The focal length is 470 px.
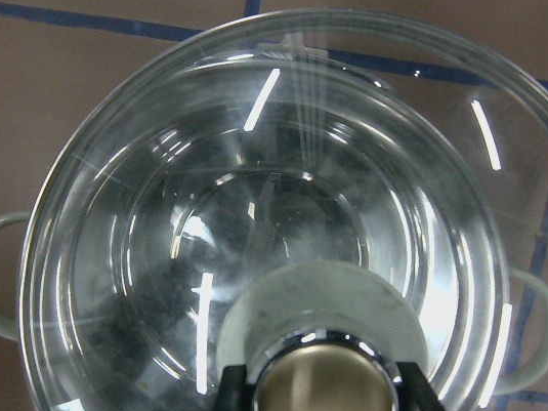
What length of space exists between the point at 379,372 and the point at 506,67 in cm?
12.9

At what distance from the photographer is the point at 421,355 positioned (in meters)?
0.160

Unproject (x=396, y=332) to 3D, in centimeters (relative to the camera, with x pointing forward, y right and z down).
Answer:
(16.0, 4.2, 4.4)

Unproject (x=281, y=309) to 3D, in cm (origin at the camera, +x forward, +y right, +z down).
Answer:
(16.3, 0.2, 3.6)

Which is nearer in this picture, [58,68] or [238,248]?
[238,248]

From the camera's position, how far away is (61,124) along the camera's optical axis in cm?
35.5

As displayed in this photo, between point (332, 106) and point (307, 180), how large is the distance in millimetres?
63

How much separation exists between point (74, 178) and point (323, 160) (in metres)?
0.128

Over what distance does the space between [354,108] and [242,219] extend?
10.2 centimetres

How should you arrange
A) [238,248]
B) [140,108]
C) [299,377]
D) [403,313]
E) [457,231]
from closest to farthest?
[299,377] → [403,313] → [140,108] → [457,231] → [238,248]

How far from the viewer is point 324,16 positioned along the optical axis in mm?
191

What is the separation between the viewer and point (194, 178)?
0.257 meters

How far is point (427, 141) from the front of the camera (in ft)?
0.725

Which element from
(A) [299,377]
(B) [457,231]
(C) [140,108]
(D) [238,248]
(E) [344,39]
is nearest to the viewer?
(A) [299,377]

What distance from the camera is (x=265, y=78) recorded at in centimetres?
21.3

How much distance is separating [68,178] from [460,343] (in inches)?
8.09

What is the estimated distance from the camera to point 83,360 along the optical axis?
22.2 cm

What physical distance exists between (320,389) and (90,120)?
13.6cm

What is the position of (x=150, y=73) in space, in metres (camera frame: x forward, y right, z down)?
(0.197, -0.051, -0.054)

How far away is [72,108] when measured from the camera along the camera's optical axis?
0.352 m

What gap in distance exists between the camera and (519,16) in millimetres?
327

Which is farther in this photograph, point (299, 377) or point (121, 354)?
point (121, 354)

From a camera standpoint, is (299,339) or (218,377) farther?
(218,377)
